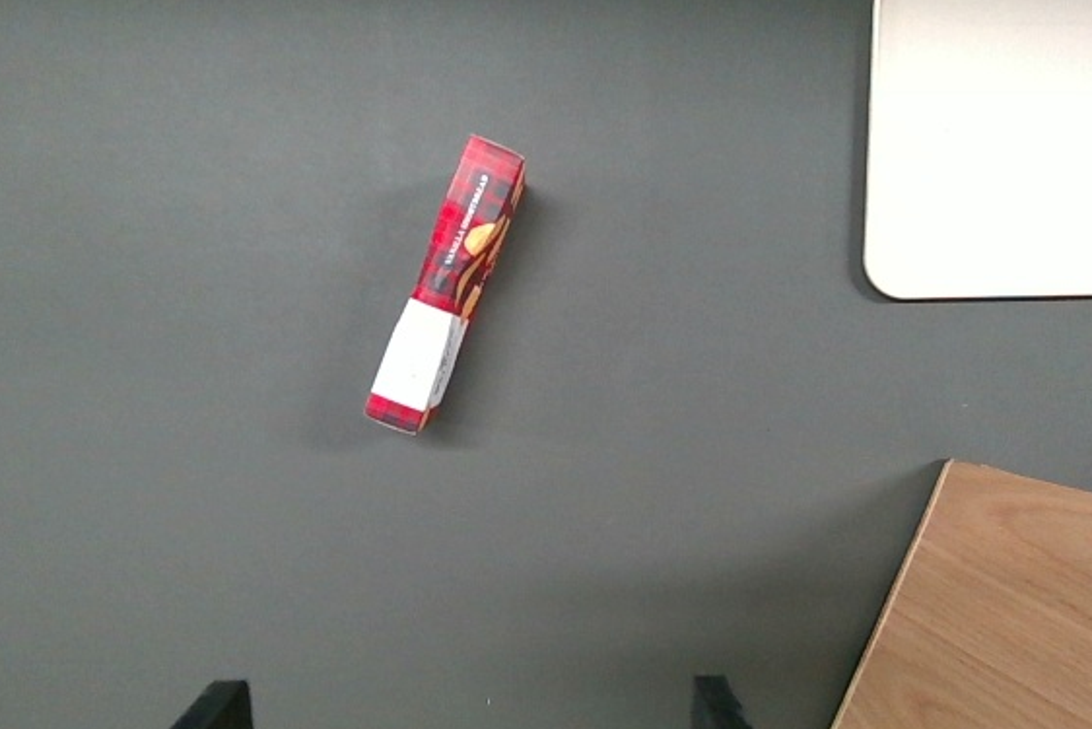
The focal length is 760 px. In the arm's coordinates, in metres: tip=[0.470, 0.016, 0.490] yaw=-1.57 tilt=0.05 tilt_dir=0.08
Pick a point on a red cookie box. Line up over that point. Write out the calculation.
Red cookie box: pixel (449, 286)
Where the gripper would land: (507, 438)
Gap right in the picture: about -0.037 m
Gap up in the picture: about 0.117 m
Picture right, in the arm's axes = (cos(yaw), sin(yaw)) = (cos(-1.57), sin(-1.57)) = (0.001, -1.000)
Picture up, in the arm's axes = (-sin(yaw), cos(yaw)) = (1.000, 0.001)
Move = gap right * picture right + gap up * picture up = -0.037 * (0.001, -1.000) + 0.117 * (1.000, 0.001) = (0.117, 0.037) m
Target = tip + move = (0.470, 0.016) + (0.117, 0.037) = (0.587, 0.053) m
Length of the move = sqrt(0.117^2 + 0.037^2) = 0.123 m
Lined up before moving (within 0.02 m)? 0.123 >= 0.02, so no
